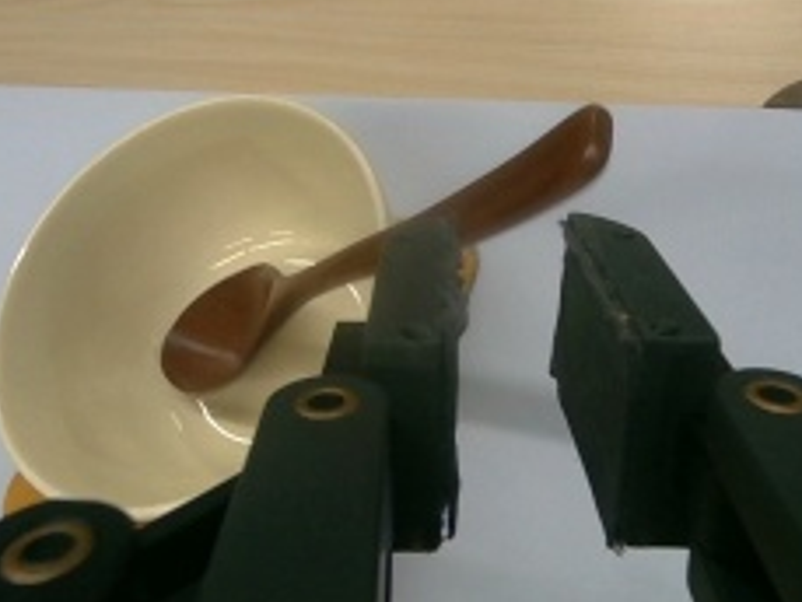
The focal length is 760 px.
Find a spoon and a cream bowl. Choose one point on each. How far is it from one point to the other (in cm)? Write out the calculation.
Spoon: at (246, 302), depth ~ 23.5 cm
Cream bowl: at (236, 183), depth ~ 24.7 cm
Difference in the image plane ~ 3.8 cm
Depth difference = 24.7 - 23.5 = 1.2 cm
Distance = sqrt(difference in the image plane**2 + depth difference**2) = sqrt(3.8**2 + 1.2**2) = 4.0 cm
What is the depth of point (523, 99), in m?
0.311
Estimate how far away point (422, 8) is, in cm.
35.3
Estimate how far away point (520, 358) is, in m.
0.236
